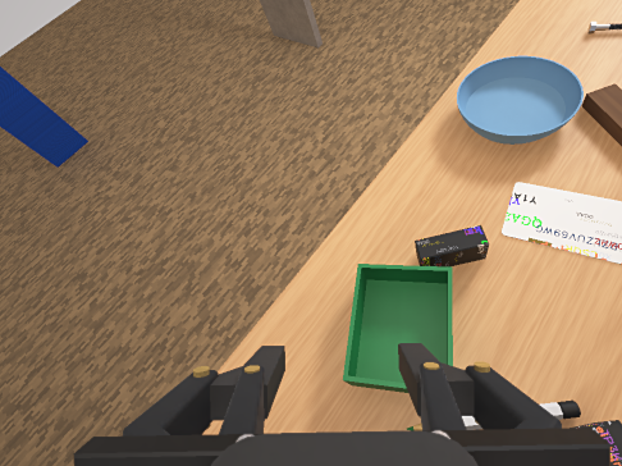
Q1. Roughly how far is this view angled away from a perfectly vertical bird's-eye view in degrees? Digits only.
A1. 35

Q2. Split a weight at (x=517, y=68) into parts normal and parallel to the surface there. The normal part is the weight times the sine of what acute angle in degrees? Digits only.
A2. 26

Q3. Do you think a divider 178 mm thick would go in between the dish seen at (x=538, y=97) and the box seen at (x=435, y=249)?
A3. No.

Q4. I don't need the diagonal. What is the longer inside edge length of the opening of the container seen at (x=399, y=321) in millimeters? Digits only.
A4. 76

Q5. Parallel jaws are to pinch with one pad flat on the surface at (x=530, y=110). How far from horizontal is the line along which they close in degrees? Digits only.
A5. 90

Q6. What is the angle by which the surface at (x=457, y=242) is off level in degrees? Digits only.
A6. 1

